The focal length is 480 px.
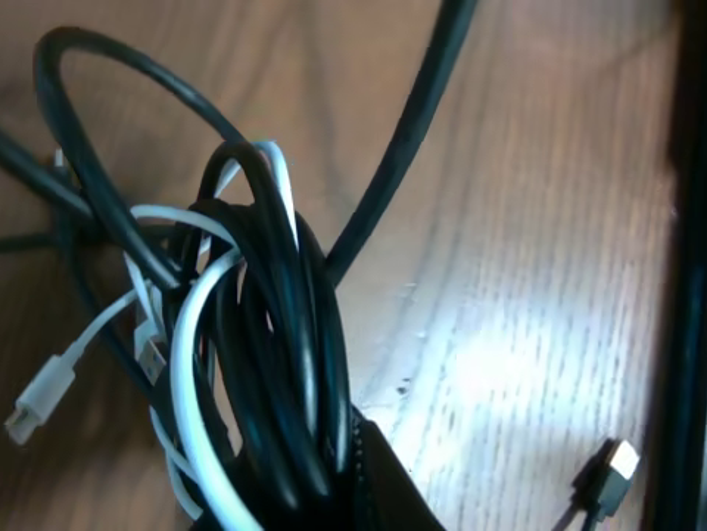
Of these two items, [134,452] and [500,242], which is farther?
[500,242]

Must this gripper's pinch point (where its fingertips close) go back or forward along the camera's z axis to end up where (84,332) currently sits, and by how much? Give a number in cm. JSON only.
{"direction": "forward", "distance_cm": 6.5}

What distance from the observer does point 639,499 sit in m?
0.221

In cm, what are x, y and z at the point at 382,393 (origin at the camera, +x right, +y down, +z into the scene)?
(1.1, 5.2, 19.5)

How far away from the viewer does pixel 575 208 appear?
0.753 feet

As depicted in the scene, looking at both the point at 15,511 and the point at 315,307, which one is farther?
the point at 15,511

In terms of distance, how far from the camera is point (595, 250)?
0.230 m

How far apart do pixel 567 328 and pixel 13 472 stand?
0.748ft

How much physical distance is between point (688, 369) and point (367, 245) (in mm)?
159

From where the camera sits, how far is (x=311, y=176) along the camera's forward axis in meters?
0.195

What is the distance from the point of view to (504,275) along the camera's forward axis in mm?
216

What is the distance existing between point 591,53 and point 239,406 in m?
0.249

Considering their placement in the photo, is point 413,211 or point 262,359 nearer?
point 262,359

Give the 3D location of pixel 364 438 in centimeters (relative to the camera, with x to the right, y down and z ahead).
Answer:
(0.2, 2.9, 8.1)

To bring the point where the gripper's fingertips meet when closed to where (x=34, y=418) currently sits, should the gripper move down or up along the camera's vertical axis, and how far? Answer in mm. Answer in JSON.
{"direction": "down", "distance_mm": 18}

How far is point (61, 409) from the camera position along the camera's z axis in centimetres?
16.1

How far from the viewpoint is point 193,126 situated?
18.4 centimetres

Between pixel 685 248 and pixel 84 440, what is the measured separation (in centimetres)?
27.9

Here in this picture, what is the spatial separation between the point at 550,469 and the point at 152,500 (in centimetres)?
16.4

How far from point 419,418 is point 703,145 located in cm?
19.7

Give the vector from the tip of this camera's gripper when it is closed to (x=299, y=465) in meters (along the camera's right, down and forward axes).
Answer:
(0.000, -0.005, -0.026)

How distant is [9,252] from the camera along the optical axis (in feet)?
0.530

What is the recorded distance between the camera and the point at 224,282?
8.5 cm

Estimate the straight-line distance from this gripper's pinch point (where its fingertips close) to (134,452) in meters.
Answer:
0.107

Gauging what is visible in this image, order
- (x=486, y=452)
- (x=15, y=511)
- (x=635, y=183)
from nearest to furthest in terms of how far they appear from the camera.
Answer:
(x=15, y=511)
(x=486, y=452)
(x=635, y=183)

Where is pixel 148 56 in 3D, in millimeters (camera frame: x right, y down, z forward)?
(-80, -81, 180)

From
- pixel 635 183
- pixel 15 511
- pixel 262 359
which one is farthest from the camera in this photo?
pixel 635 183
